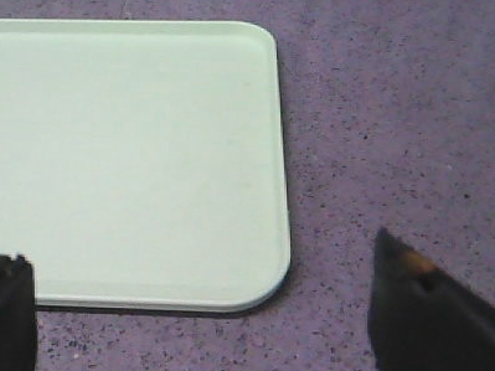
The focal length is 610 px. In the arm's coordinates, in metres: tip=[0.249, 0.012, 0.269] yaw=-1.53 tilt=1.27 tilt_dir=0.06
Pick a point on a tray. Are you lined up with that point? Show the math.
Tray: pixel (106, 150)
Going straight down, the gripper lands: below the image
Offset right in the image ≈ -0.066 m
Offset up in the image ≈ 0.226 m
Image right, in the arm's axes = (cos(yaw), sin(yaw)) = (cos(-1.53), sin(-1.53)) = (0.041, -0.999)
Image up, in the arm's axes = (-sin(yaw), cos(yaw)) = (0.999, 0.041)
Move = offset right * image right + offset up * image up = -0.066 * (0.041, -0.999) + 0.226 * (0.999, 0.041) = (0.223, 0.075) m
Target = tip + move = (0.249, 0.012) + (0.223, 0.075) = (0.472, 0.087) m
Length of the move = sqrt(0.223^2 + 0.075^2) = 0.235 m
Lined up (within 0.02 m)? 0.235 >= 0.02, so no
